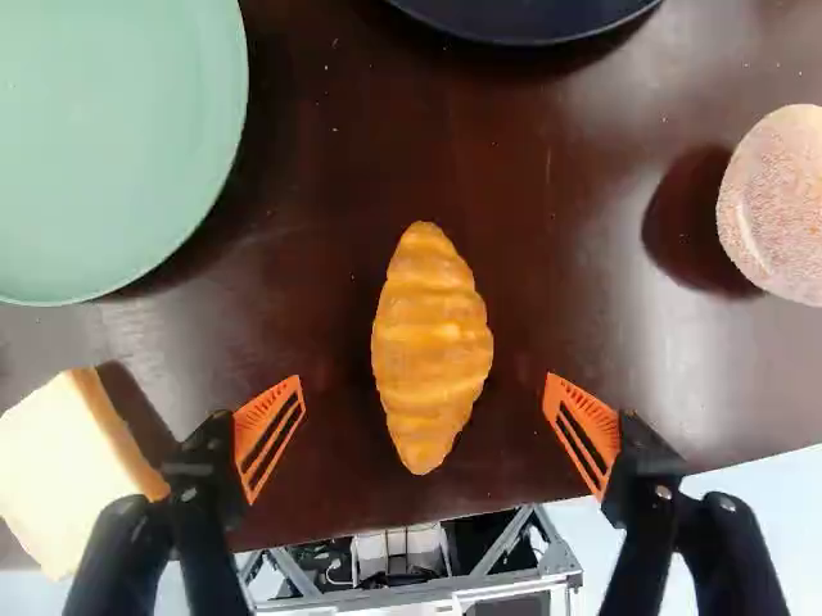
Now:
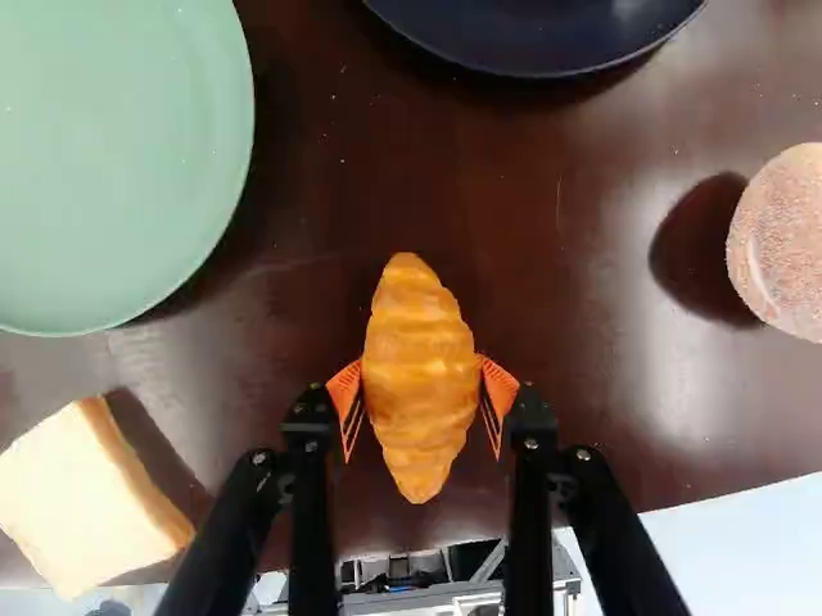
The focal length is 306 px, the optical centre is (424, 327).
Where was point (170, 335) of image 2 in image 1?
[162, 305]
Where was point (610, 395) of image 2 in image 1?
[605, 364]
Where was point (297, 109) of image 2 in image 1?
[291, 80]
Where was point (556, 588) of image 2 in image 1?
[557, 582]
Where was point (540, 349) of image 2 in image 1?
[533, 317]
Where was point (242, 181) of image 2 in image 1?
[235, 147]
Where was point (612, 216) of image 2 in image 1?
[602, 183]
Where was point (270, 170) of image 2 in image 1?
[264, 139]
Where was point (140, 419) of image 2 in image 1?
[131, 390]
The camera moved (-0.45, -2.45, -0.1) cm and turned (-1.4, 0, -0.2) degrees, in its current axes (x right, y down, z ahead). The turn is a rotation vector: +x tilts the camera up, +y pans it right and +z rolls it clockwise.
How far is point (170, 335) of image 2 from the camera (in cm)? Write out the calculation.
Same point in image 1: (162, 305)
Lens distortion: small
With the camera's turn undone = (162, 305) rotated by (1.4, 0, 0.2) degrees = (162, 297)
Parallax in y = 297 - 335 = -38 px
Pixels from centre = 297 - 327 = -30 px
Depth = (focal length * move down - pixels from centre * move ahead) / parallax = (306 * (-2.45) - (-30) * (-0.1)) / (-38) = (-749.7 - 3) / (-38) = -752.7 / (-38) = 19.8 cm
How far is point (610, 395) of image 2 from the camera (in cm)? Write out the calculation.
Same point in image 1: (605, 364)
Lens distortion: small
With the camera's turn undone = (605, 364) rotated by (1.4, 0, 0.2) degrees = (604, 357)
Parallax in y = 357 - 395 = -38 px
Pixels from centre = 357 - 327 = 30 px
Depth = (focal length * move down - pixels from centre * move ahead) / parallax = (306 * (-2.45) - 30 * (-0.1)) / (-38) = (-749.7 - (-3)) / (-38) = -746.7 / (-38) = 19.7 cm
